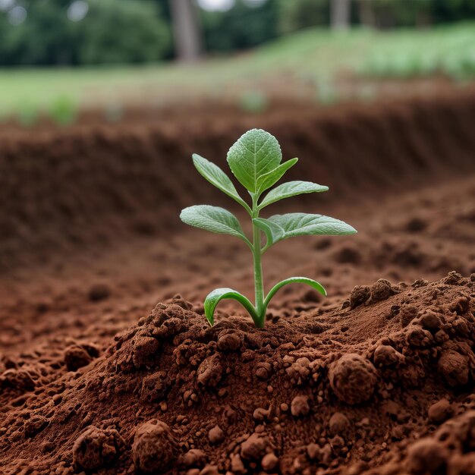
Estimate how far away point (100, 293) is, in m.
0.852
